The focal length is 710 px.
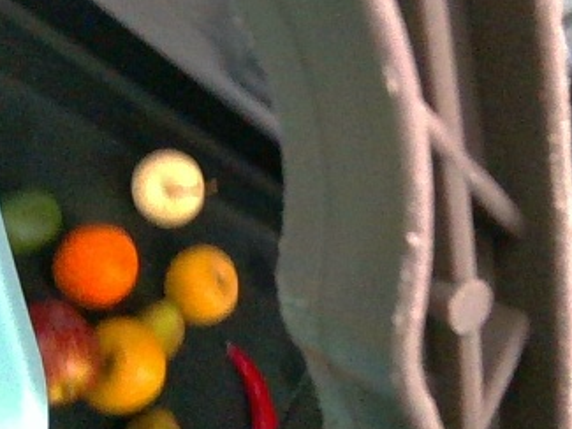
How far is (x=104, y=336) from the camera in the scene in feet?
2.130

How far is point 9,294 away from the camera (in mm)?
226

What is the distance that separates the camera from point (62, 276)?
0.649m

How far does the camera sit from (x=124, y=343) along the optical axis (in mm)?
645

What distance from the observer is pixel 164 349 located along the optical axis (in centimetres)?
71.8
